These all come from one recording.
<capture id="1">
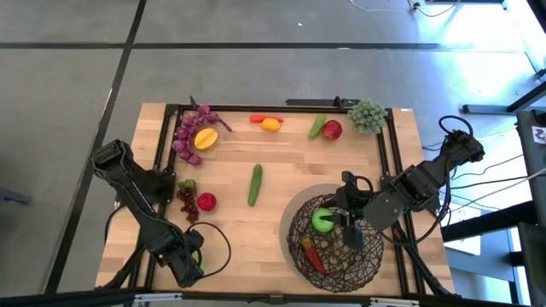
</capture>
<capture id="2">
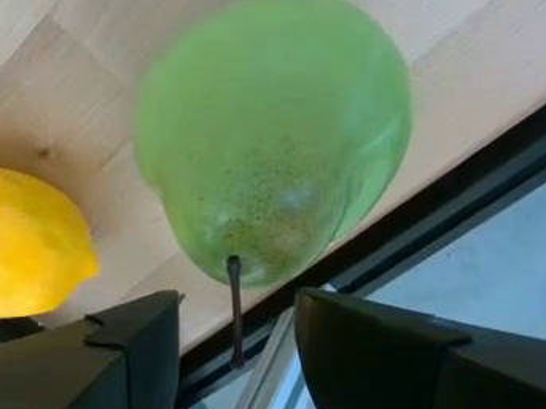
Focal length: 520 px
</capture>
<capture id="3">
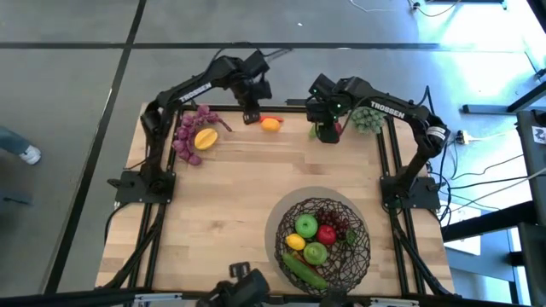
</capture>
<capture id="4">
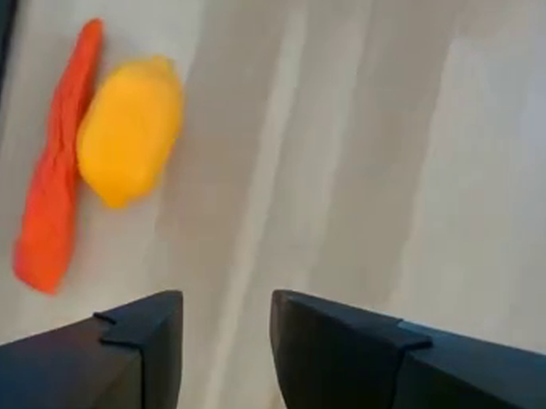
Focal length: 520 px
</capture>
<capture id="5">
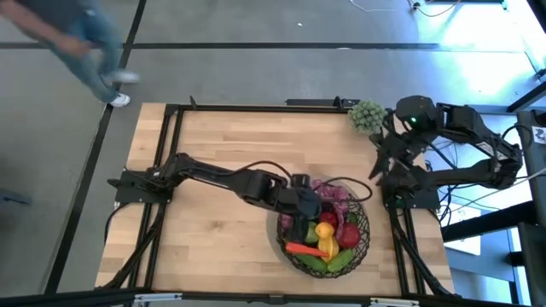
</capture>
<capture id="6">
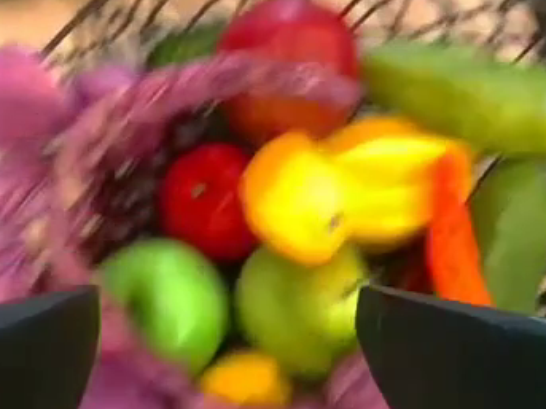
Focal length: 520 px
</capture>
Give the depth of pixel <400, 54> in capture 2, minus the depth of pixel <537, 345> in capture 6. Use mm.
93

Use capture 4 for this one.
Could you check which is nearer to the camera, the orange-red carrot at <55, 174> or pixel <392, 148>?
orange-red carrot at <55, 174>

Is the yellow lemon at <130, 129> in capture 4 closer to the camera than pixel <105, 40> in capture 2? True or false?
false

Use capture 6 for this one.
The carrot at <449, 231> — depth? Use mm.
265

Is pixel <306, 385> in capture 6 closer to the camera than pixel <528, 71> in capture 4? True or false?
true

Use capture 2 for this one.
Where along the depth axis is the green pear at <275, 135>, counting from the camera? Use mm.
116

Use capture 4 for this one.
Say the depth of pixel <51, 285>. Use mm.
252

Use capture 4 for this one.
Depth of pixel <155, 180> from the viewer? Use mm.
260

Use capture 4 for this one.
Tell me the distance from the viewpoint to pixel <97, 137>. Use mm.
240

